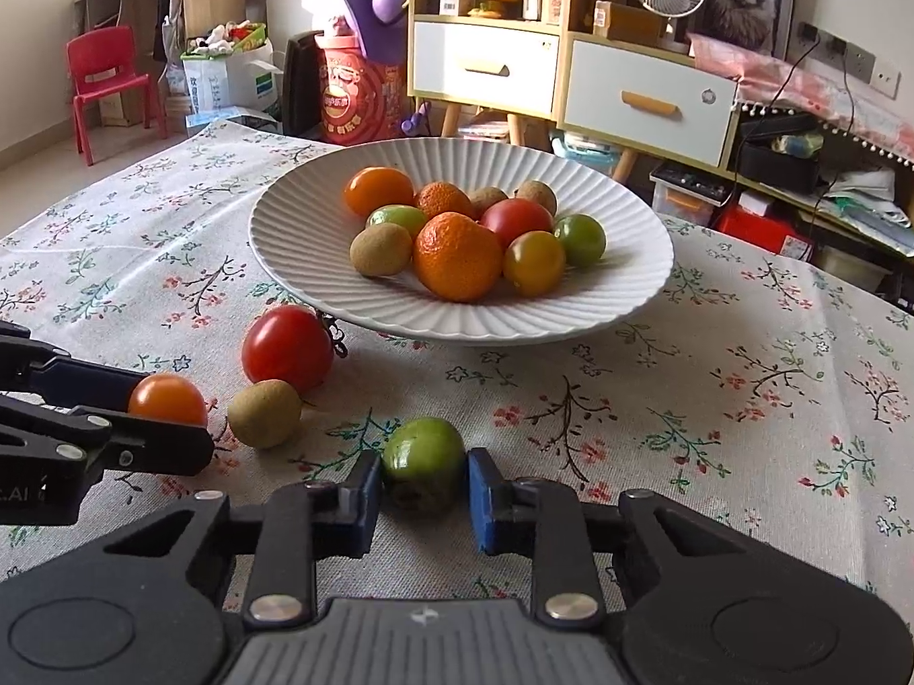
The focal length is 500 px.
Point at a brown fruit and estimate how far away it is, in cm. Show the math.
Position in the image: (263, 413)
Edge pixels: (251, 386), (281, 444)
Size in the image = √((281 - 251)² + (444 - 386)²) = 65 px
True size ≈ 2.3 cm
Depth = focal length · true size / size in the image = 500 · 2.3 / 65 = 17.7 cm
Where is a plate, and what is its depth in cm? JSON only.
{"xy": [629, 292], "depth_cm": 19.2}
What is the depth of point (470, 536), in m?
0.15
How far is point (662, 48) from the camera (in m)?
0.84
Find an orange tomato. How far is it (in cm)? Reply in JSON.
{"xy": [168, 400], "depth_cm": 15.4}
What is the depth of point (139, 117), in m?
1.76
